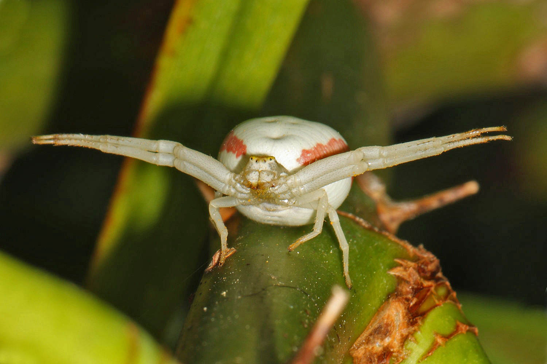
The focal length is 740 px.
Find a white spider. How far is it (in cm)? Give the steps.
Pixel: (278, 169)
Edges: (32, 139), (508, 139)
Size in the image = 508 - 32 = 476 px
True size ≈ 2.8 cm
Distance from the camera = focal length · true size / size in the image = 740 · 2.8 / 476 = 4.4 cm
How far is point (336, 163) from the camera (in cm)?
4.2
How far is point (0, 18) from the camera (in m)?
0.057
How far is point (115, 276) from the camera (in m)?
0.049
